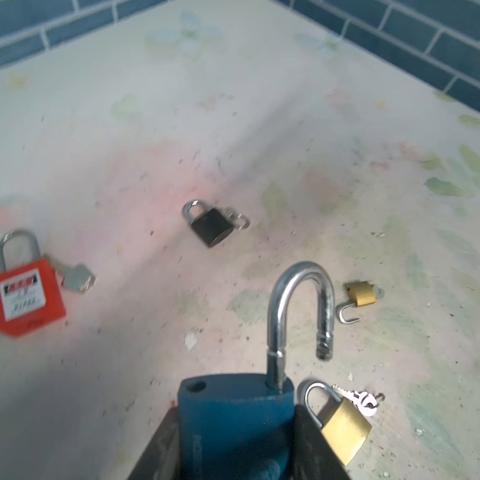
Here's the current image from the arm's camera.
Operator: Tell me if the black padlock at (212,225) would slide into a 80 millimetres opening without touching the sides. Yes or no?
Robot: Yes
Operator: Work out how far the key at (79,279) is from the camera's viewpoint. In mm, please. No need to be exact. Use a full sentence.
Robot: The key at (79,279) is at a depth of 235 millimetres.
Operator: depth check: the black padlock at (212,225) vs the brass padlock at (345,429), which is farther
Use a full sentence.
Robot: Depth comparison of the black padlock at (212,225) and the brass padlock at (345,429): the farther is the black padlock.
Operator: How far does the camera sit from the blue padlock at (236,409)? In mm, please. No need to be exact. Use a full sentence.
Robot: The photo places the blue padlock at (236,409) at a depth of 81 millimetres.
